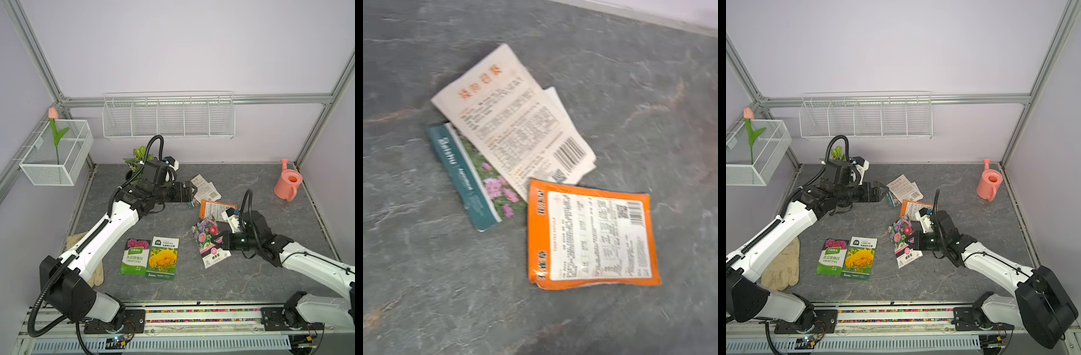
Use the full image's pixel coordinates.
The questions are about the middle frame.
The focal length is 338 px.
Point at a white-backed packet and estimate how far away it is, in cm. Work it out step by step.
Pixel: (512, 118)
Edge pixels: (467, 71), (570, 183)
Size in the image = sqrt((570 - 467)**2 + (183 - 71)**2) = 152 px
Real size ~ 16.8 cm
Depth = focal length * real size / size in the image = 338 * 16.8 / 152 = 37.4 cm
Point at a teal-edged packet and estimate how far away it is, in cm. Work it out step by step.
Pixel: (467, 180)
Edge pixels: (455, 129), (503, 219)
Size in the image = sqrt((503 - 455)**2 + (219 - 129)**2) = 102 px
Real size ~ 10.4 cm
Depth = focal length * real size / size in the image = 338 * 10.4 / 102 = 34.5 cm
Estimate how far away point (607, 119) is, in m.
0.470
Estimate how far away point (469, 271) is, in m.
0.332
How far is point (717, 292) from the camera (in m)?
0.464
